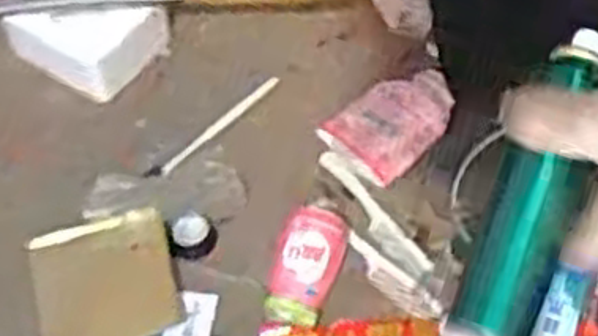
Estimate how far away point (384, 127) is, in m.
1.056
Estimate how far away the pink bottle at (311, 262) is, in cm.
96.6
